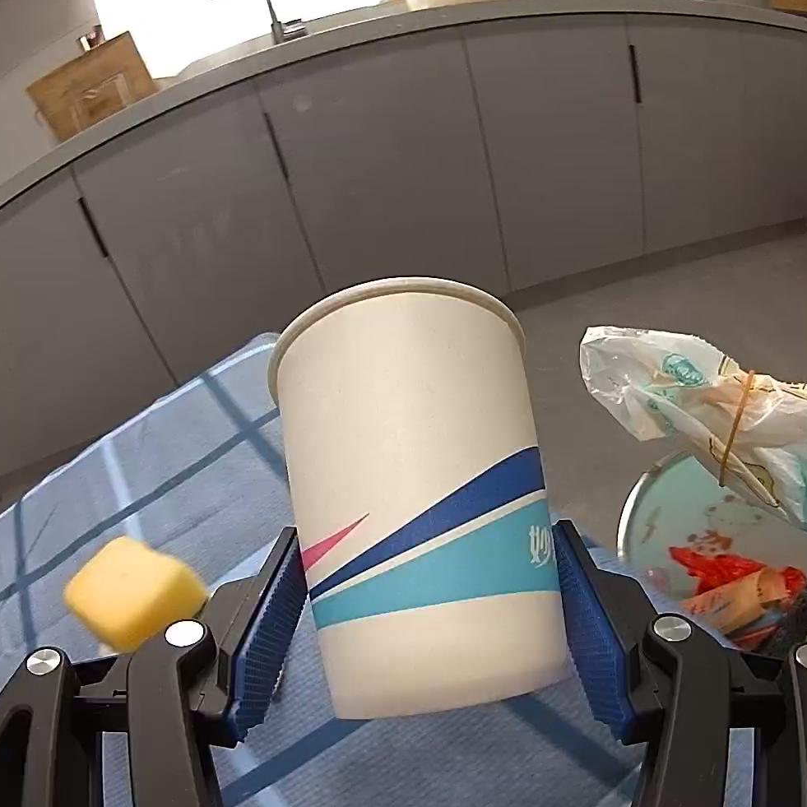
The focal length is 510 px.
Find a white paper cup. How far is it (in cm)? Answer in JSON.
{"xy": [413, 484], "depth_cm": 9.4}
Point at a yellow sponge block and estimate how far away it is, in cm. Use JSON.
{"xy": [133, 591], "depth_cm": 18.8}
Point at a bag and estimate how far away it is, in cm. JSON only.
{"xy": [717, 419], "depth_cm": 16.6}
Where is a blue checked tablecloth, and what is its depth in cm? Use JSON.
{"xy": [18, 608], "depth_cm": 24.3}
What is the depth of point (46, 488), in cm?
33.3
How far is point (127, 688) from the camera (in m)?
0.06
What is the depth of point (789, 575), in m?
0.35
